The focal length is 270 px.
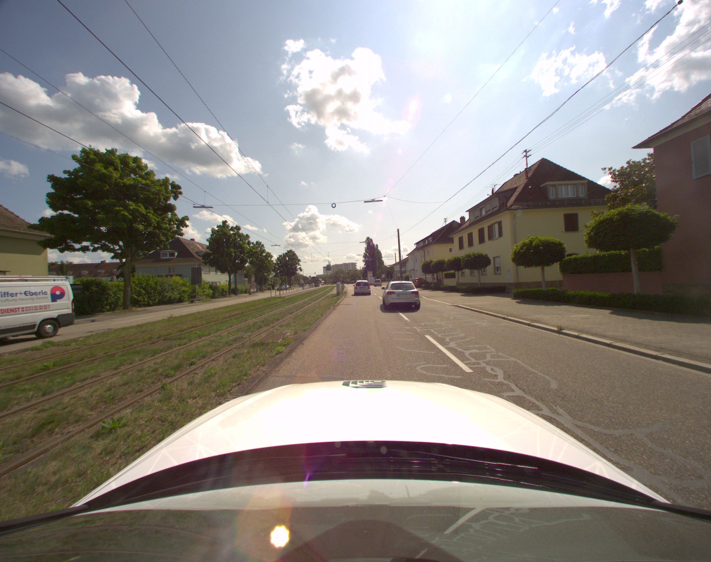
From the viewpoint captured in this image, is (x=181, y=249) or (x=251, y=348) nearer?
(x=251, y=348)

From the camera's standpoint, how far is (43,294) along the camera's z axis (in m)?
10.1

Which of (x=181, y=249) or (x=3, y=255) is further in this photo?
(x=181, y=249)

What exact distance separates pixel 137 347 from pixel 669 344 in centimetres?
1251

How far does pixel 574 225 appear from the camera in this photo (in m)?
21.5

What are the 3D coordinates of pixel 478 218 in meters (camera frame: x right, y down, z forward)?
(12.48, -6.31, 28.13)

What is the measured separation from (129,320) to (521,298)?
903 inches

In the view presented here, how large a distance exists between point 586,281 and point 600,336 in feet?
36.6

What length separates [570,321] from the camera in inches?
317

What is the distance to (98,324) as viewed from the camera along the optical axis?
1508 cm

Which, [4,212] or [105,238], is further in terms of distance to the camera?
[4,212]

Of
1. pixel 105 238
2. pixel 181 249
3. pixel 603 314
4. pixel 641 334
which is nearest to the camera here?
pixel 641 334

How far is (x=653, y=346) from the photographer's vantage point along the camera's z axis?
17.0ft

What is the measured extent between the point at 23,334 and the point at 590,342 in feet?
57.3

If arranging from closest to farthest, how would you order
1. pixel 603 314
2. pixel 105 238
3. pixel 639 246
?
pixel 603 314 → pixel 639 246 → pixel 105 238

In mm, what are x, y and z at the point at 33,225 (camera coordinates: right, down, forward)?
(-22544, -3656, 18361)

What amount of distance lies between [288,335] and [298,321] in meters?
3.02

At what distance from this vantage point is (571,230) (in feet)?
71.3

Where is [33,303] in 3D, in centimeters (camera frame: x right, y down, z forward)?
(-1196, 86, 974)

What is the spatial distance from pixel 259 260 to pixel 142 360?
63.0 meters

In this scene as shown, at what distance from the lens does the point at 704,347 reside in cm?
495

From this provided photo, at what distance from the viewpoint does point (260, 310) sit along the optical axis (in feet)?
52.7

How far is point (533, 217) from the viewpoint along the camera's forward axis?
2172 centimetres
